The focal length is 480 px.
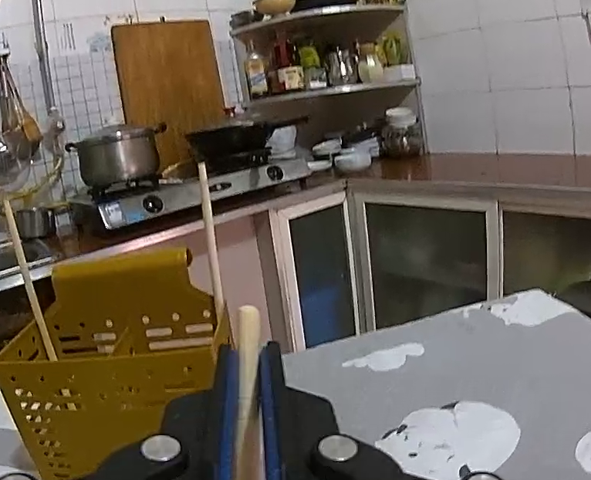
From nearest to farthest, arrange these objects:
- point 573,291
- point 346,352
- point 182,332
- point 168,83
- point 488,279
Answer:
1. point 182,332
2. point 346,352
3. point 573,291
4. point 488,279
5. point 168,83

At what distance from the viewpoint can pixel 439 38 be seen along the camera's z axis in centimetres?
175.7

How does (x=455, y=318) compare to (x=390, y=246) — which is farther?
(x=390, y=246)

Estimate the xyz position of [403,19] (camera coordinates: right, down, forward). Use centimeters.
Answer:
(47.8, -93.3, 184.7)

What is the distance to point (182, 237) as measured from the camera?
125.6cm

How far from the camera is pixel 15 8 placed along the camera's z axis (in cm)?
131.0

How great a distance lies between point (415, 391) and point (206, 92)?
65.98 inches

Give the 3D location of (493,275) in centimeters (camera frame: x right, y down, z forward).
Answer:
(55.6, 9.8, 125.2)

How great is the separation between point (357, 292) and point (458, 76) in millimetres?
948

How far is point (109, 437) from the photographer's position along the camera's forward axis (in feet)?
0.879

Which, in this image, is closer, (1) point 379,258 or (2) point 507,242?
(2) point 507,242

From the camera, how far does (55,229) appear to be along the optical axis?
1411 millimetres

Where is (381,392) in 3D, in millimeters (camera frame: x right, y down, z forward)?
(77, 132, 397)

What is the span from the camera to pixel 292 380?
1.430 ft

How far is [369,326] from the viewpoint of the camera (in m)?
1.697

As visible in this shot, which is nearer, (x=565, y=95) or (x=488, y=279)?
(x=488, y=279)

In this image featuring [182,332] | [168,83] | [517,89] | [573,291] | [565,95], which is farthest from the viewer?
[168,83]

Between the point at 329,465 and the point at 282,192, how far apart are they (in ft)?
4.643

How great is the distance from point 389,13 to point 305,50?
39.8 centimetres

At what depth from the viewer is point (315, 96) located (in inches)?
71.24

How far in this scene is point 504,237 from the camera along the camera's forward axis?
1.211 meters

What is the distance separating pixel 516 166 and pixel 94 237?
1.281 metres

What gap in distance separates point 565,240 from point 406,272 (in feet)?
1.884
